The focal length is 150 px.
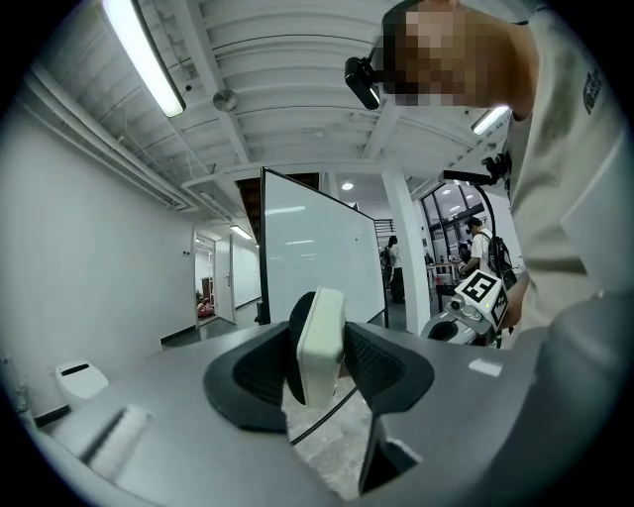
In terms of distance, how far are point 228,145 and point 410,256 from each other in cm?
271.0

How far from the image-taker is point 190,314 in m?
2.278

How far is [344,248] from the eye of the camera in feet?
3.141

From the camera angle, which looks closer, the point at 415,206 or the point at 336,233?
the point at 336,233

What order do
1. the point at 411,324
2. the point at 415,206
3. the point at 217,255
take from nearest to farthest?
1. the point at 411,324
2. the point at 217,255
3. the point at 415,206

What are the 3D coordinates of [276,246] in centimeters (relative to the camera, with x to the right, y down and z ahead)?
(-15.9, -2.3, 59.8)

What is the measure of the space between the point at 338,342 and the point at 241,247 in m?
4.258

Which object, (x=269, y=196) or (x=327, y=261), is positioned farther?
(x=327, y=261)

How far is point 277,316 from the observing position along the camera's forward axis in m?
0.541

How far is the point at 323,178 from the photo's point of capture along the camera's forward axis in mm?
2386

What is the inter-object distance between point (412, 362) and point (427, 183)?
827.2 cm

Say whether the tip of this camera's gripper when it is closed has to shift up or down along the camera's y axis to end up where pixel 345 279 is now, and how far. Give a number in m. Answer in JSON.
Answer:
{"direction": "down", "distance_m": 0.121}

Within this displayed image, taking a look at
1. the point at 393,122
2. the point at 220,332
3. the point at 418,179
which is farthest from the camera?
the point at 418,179

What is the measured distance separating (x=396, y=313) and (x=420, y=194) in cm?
682.3

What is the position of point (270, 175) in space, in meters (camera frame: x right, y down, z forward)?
(-0.206, -0.349, 0.626)

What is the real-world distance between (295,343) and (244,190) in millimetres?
2665

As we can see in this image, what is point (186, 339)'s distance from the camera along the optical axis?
69.97 inches

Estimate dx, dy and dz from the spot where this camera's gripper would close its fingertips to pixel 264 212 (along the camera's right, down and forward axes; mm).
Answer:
(-215, -215, 471)

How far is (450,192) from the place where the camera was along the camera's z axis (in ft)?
16.772

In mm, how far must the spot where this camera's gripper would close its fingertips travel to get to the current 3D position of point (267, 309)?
474

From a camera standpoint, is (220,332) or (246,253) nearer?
(220,332)

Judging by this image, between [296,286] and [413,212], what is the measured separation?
1905 mm

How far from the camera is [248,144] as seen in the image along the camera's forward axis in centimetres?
158.5

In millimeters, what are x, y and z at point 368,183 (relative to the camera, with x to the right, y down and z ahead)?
(1803, -2363, 4753)

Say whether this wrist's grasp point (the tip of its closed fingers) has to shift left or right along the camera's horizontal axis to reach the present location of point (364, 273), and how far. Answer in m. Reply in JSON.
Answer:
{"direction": "right", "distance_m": 0.358}

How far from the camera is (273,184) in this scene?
634mm

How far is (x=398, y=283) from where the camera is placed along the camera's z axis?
3070 millimetres
